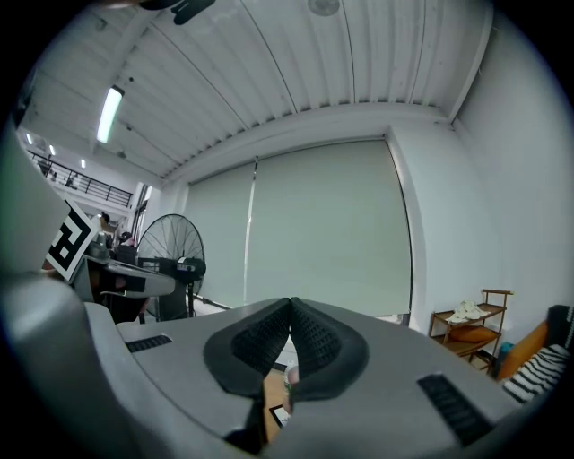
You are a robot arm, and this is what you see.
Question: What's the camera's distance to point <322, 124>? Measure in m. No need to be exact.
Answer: 1.45 m

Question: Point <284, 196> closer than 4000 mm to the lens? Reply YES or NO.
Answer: YES

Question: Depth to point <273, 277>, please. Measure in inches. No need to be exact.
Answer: 59 in

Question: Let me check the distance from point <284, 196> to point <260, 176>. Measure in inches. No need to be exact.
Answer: 22 in

